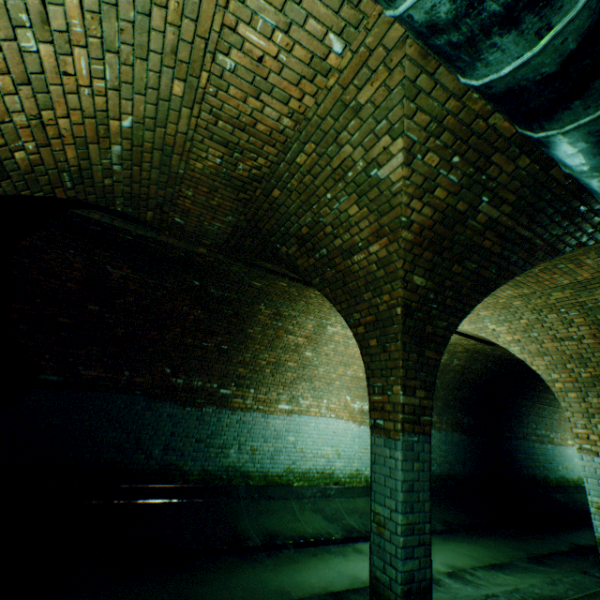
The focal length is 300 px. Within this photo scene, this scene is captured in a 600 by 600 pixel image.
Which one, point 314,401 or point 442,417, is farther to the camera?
point 442,417

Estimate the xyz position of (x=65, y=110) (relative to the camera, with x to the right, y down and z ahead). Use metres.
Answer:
(-1.86, -1.50, 2.37)

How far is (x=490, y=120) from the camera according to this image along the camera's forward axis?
239 cm

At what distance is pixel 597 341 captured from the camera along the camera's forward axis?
5.28 m

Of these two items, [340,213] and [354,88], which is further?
[340,213]

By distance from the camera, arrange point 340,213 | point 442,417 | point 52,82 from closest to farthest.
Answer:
1. point 52,82
2. point 340,213
3. point 442,417

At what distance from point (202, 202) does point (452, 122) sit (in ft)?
9.62

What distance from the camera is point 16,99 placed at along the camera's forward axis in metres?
2.12

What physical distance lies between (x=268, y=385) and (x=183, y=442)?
2.28 m

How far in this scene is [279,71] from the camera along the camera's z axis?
2.30 meters

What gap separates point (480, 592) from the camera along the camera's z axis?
434 centimetres

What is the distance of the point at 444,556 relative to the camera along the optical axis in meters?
6.16

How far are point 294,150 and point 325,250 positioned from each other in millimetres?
1277

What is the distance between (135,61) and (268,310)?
5.30 meters

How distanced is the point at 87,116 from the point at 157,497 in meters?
6.59

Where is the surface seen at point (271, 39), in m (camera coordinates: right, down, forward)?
(-0.20, -1.83, 2.11)

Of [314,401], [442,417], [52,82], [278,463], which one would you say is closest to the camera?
[52,82]

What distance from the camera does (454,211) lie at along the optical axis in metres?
2.97

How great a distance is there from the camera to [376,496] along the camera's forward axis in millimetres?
3215

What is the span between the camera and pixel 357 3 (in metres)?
1.87

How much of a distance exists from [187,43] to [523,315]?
6677 mm

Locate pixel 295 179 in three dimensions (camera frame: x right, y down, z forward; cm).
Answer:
(-5, -131, 327)

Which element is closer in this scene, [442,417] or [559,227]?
[559,227]
